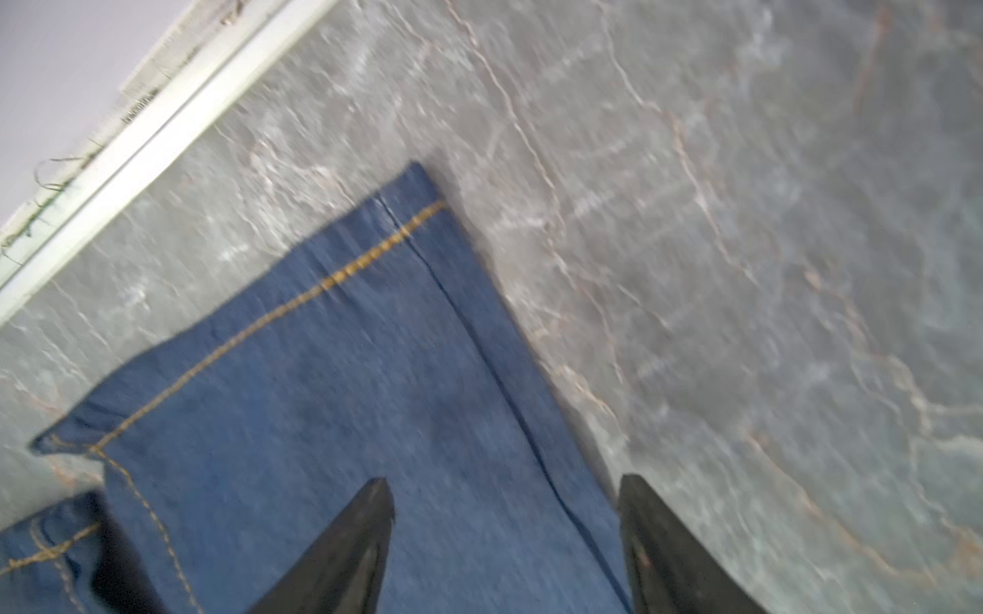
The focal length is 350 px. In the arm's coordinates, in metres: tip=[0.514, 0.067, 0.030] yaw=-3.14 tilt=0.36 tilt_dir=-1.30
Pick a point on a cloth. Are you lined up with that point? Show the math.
Cloth: at (363, 369)
Going straight down, the gripper lands at: (499, 464)
Error right in the picture ≈ -0.045 m
Error up in the picture ≈ 0.028 m
Picture right, in the arm's axes = (cos(yaw), sin(yaw)) = (cos(-3.14), sin(-3.14)) = (-1.000, -0.002)
Picture up, in the arm's axes = (-sin(yaw), cos(yaw)) = (0.002, -1.000)
Move = error right · picture right + error up · picture up = -0.045 · (-1.000, -0.002) + 0.028 · (0.002, -1.000) = (0.045, -0.028) m
New position = tip + move = (0.514, 0.067) + (0.045, -0.028) = (0.559, 0.039) m
Length of the move = √(0.045² + (-0.028)²) = 0.053 m
Lined up (within 0.02 m)? 0.053 ≥ 0.02, so no
